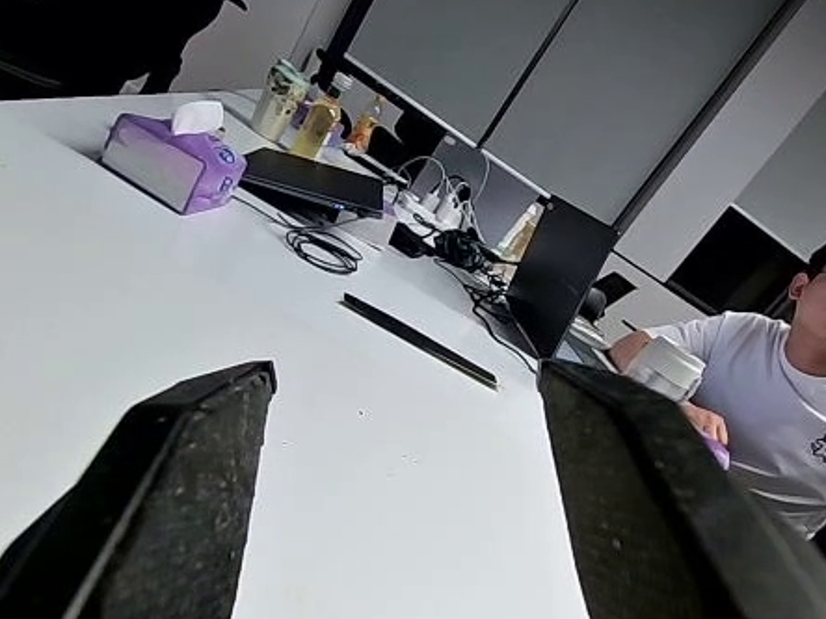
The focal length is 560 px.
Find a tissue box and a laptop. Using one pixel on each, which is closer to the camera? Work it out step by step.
Tissue box: pixel (172, 164), depth ≈ 53.0 cm
Laptop: pixel (559, 277), depth ≈ 94.2 cm
Compare the depths: 53.0 < 94.2
Closer to the camera: tissue box
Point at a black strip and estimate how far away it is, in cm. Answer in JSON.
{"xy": [419, 339], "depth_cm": 65.4}
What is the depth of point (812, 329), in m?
1.049
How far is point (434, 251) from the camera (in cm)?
112.8
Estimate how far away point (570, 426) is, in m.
0.085
